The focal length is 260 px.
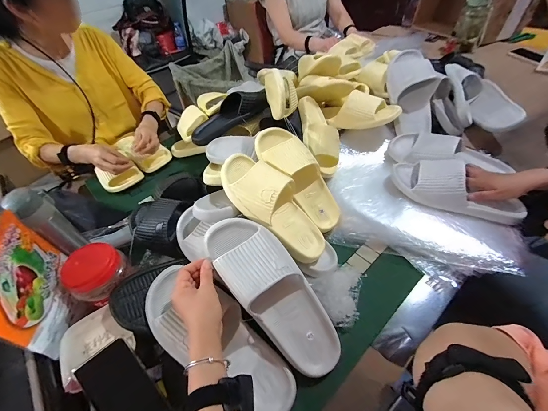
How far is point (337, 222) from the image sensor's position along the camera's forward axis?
0.573 metres

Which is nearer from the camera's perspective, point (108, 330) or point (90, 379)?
point (90, 379)

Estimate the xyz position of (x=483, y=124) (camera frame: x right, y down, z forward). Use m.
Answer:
(0.597, -0.232, 0.746)

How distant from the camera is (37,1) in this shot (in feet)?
2.045

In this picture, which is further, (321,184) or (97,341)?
(321,184)

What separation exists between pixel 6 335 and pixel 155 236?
241 mm

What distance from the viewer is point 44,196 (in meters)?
0.461

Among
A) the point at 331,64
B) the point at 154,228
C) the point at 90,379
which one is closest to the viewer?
the point at 90,379

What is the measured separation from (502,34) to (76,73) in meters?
1.726

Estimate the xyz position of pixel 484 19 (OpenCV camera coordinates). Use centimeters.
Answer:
(84.0, -74.3, 104.5)

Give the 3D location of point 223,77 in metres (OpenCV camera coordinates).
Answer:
(-0.298, -0.761, 1.548)

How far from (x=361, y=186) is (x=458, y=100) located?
0.441m

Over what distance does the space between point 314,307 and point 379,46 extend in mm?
1347

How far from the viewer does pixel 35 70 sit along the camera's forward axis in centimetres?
77.4

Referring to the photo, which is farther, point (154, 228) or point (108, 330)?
point (154, 228)

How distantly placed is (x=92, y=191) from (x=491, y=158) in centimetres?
109.2

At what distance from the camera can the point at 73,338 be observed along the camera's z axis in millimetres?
428

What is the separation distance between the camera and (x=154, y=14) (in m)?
2.077

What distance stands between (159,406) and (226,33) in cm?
273.3

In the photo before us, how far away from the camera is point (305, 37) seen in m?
1.353

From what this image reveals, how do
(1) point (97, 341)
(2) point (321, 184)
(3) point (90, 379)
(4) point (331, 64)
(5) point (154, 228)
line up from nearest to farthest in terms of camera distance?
(3) point (90, 379) < (1) point (97, 341) < (5) point (154, 228) < (2) point (321, 184) < (4) point (331, 64)

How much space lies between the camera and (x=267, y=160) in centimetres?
54.4

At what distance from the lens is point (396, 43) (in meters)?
1.234
